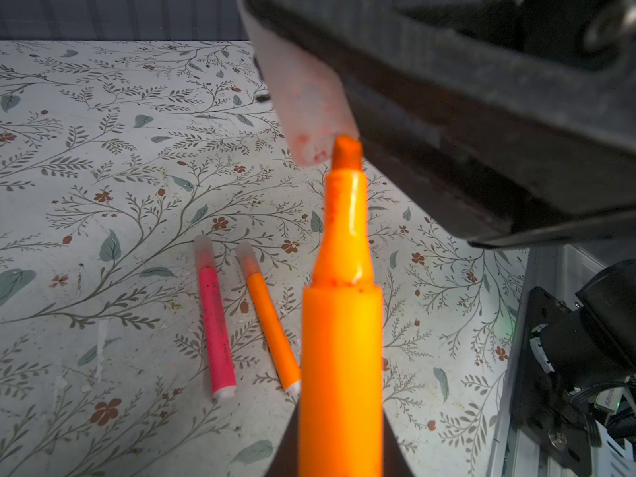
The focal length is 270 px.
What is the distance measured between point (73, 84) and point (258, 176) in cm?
25.6

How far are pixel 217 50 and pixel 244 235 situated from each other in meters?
0.444

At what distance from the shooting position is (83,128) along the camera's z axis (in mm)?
319

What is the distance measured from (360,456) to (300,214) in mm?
289

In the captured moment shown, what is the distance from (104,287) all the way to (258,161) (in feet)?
0.704

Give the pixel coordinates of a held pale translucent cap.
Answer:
(309, 111)

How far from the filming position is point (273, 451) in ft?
0.598

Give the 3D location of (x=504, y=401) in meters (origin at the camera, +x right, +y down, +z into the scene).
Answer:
(0.179, 0.146, 0.244)

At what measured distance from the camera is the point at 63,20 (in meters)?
0.438

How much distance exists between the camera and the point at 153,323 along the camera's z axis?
0.213 m

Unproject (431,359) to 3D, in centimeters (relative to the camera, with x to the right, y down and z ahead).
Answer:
(11.0, 10.9, 25.2)

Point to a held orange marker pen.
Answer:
(340, 330)

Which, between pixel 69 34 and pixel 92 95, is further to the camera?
pixel 69 34

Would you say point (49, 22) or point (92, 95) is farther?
point (49, 22)

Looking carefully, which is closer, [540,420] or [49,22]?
[540,420]

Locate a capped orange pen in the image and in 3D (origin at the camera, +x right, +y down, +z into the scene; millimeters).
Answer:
(271, 326), at (-37, 67, 221)

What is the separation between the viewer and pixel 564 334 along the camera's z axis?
0.831 ft

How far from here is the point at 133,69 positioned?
420 millimetres

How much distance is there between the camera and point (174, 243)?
0.259 meters

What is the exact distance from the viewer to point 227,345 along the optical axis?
20.6 cm
